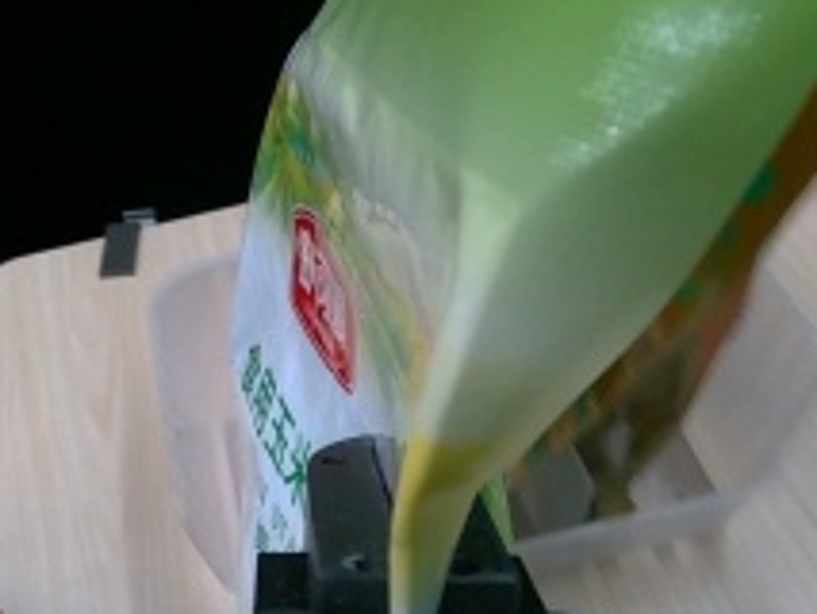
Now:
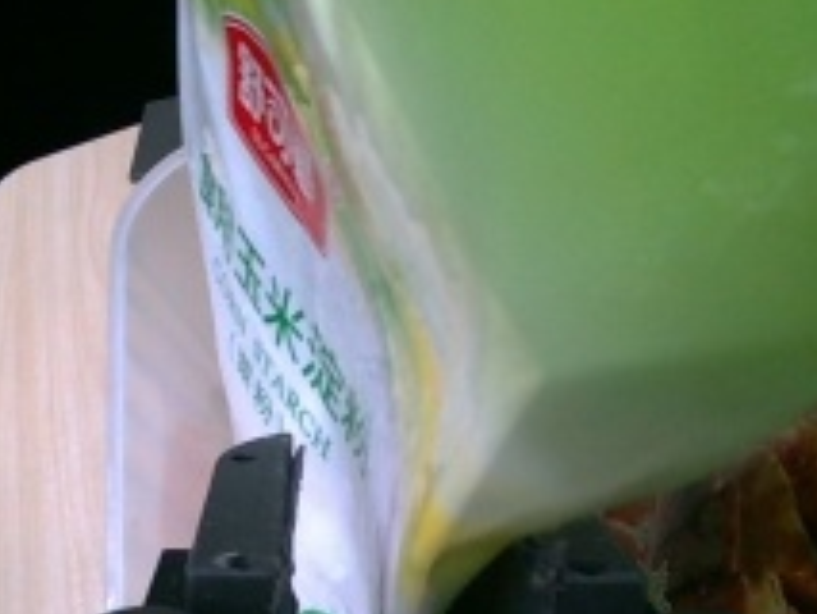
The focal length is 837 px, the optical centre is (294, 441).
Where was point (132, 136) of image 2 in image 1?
[98, 247]
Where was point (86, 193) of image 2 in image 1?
[65, 284]
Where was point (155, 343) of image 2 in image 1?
[175, 368]
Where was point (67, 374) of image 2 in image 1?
[63, 402]
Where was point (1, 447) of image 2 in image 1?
[18, 448]
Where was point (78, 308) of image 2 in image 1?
[67, 360]
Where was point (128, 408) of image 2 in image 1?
[171, 397]
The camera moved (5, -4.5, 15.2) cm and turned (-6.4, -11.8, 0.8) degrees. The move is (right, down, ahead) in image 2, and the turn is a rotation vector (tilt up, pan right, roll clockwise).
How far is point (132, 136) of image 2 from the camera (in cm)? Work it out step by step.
Match in image 1: (98, 247)
Lens distortion: small
With the camera's turn undone = (98, 247) rotated by (6.4, 11.8, -0.8) degrees = (267, 154)
Parallax in x = 267 − 132 = 135 px
Pixels from centre = 267 − 294 = -27 px
Depth = (focal length × move right − pixels from centre × move ahead) / parallax = (837 × 5 − (-27) × 15.2) / 135 = (4185 − (-410.4)) / 135 = 4595.4 / 135 = 34.0 cm
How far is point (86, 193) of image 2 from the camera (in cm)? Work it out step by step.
Match in image 1: (65, 284)
Lens distortion: small
With the camera's turn undone = (65, 284) rotated by (6.4, 11.8, -0.8) degrees = (237, 194)
Parallax in x = 237 − 86 = 151 px
Pixels from centre = 237 − 294 = -57 px
Depth = (focal length × move right − pixels from centre × move ahead) / parallax = (837 × 5 − (-57) × 15.2) / 151 = (4185 − (-866.4)) / 151 = 5051.4 / 151 = 33.5 cm
